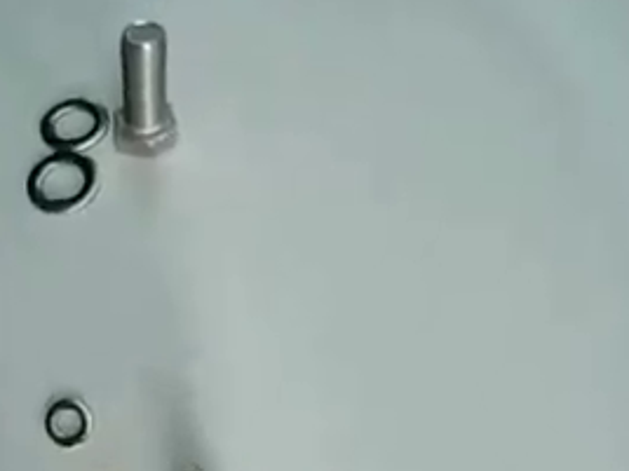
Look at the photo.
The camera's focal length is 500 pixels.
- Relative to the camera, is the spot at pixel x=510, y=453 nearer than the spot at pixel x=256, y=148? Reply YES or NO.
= YES
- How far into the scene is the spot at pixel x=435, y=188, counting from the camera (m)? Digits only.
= 0.274
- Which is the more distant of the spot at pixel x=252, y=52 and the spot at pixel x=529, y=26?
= spot at pixel x=529, y=26
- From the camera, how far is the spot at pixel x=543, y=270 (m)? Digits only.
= 0.270
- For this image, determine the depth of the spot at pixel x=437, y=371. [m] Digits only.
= 0.220
